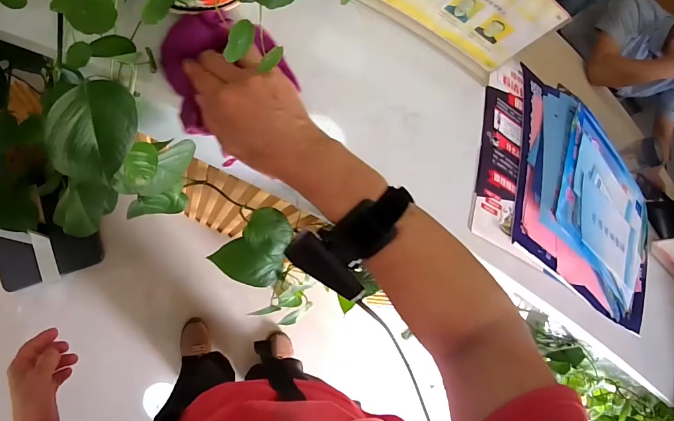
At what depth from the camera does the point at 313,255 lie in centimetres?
32.4

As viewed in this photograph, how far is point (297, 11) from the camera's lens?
0.413m

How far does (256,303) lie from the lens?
1177 mm

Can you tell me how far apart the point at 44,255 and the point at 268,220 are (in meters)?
0.802

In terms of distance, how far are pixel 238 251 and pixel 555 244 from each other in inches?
18.49

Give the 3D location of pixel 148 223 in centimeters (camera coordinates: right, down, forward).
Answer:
(-54.3, 3.3, 109.4)

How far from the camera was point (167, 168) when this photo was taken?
44.1 centimetres

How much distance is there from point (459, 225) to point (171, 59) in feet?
1.069

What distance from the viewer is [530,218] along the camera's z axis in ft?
1.509

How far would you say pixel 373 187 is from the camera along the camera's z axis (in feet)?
1.014

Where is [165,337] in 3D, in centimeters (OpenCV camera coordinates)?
(-51.4, 38.9, 112.0)

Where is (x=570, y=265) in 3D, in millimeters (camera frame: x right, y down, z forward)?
(319, 65, 480)

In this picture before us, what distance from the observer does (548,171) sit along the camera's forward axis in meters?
0.475

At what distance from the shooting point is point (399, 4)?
0.429 m

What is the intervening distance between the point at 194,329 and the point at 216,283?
0.152m

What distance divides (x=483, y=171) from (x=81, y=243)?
1.063 meters

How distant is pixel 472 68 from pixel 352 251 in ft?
0.985

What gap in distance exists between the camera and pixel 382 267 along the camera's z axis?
30.8cm
